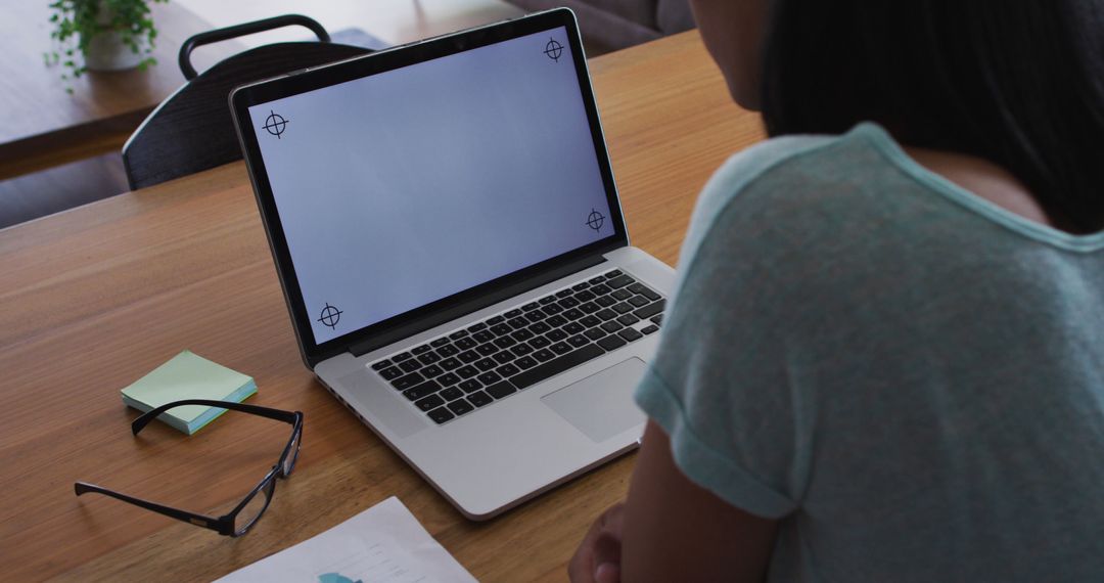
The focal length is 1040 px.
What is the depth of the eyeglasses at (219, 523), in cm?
85.0
